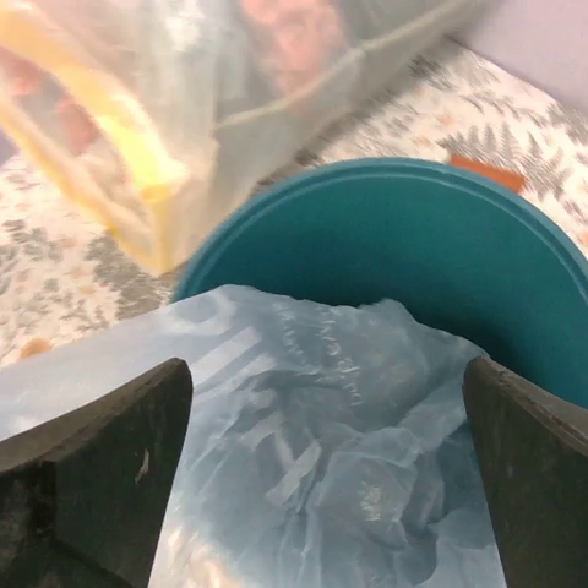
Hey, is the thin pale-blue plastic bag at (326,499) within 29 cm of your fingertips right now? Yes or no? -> yes
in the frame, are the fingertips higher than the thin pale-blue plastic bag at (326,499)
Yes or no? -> yes
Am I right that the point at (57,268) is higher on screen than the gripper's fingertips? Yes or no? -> yes
